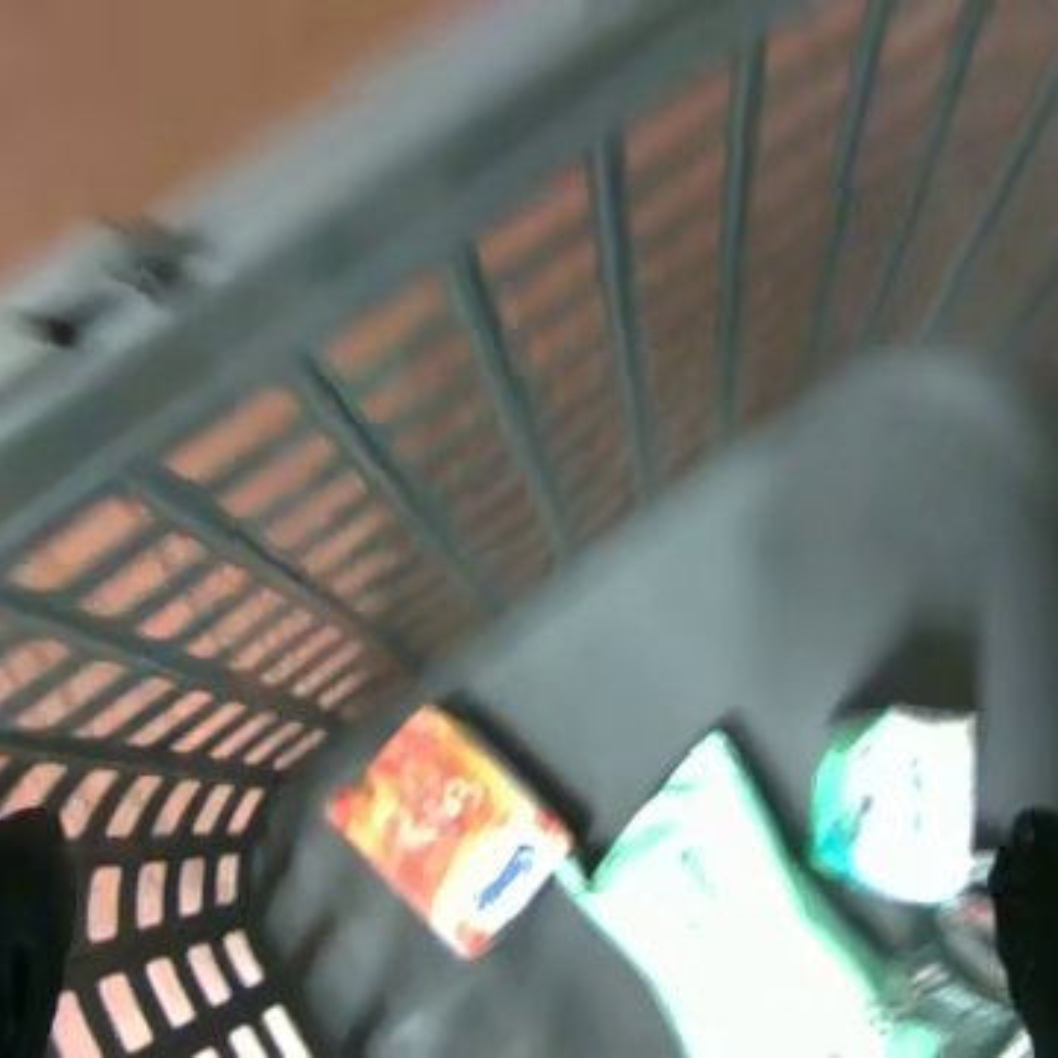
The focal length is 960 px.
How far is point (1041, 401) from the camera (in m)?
0.36
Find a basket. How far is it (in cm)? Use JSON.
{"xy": [938, 289], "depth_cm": 34.3}
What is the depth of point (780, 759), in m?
0.35
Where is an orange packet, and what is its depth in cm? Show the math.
Location: (454, 836)
Edges: (376, 755), (524, 903)
Apparent size = sqrt((524 - 376)^2 + (903 - 755)^2) = 209 px
Actual size ≈ 7.1 cm
Depth = focal length * actual size / apparent size = 960 * 7.1 / 209 = 32.6 cm
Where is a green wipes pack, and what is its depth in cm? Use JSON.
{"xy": [768, 983], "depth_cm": 30.1}
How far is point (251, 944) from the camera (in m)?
0.34
